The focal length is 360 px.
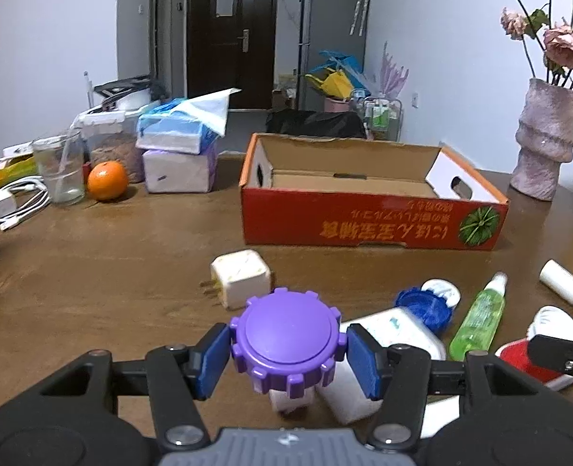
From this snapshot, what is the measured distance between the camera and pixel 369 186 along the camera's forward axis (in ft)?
1.86

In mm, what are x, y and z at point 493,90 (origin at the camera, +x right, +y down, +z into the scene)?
(777, -548, 1102)

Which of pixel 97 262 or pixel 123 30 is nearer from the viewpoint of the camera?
pixel 97 262

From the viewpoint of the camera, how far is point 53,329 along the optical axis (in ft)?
0.88

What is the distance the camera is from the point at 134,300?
0.31 m

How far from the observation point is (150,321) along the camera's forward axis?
0.29m

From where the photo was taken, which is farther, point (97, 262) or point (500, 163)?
point (500, 163)

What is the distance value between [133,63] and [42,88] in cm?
82.9

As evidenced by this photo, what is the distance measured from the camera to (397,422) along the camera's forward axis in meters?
0.06

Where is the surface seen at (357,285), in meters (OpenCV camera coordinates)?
(0.071, 0.052, 0.349)

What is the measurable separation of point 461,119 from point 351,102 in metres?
1.00

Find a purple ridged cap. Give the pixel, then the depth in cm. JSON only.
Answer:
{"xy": [286, 345], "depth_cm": 13.8}

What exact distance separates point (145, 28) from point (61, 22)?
36.64 inches

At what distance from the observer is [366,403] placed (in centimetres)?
19.7

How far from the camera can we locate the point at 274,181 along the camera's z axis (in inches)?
22.35

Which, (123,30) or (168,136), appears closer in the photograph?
(168,136)

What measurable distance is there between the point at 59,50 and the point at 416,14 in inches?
101.17

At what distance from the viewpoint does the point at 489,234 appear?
0.40 m
